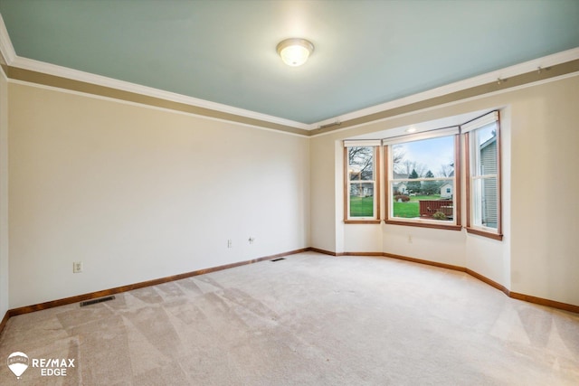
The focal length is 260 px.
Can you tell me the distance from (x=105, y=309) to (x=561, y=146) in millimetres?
5188

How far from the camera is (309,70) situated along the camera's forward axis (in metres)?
3.03

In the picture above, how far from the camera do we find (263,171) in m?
4.82

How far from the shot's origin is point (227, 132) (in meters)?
4.34

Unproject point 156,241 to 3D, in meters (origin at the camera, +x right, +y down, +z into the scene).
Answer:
(-1.83, 0.68, 3.60)

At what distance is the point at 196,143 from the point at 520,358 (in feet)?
14.0

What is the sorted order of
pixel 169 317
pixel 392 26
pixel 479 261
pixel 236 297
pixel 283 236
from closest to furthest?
1. pixel 392 26
2. pixel 169 317
3. pixel 236 297
4. pixel 479 261
5. pixel 283 236

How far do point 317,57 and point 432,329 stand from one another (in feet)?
9.48

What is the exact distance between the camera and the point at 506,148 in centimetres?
318

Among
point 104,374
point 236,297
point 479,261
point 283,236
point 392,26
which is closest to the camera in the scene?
point 104,374

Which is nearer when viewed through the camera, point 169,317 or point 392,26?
point 392,26

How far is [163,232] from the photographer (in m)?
3.65

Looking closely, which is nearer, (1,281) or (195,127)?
(1,281)

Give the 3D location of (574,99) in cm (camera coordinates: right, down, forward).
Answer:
(294, -96, 268)

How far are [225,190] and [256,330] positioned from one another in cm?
243

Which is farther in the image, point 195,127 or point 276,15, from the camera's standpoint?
point 195,127

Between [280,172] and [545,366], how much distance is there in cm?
414

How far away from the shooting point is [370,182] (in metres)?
5.13

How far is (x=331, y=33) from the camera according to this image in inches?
91.6

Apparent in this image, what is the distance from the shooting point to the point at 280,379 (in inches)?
70.2

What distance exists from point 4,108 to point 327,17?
126 inches

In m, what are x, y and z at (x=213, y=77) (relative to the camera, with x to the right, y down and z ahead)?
(-0.92, -1.41, 3.17)

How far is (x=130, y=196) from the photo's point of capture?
3.38 metres
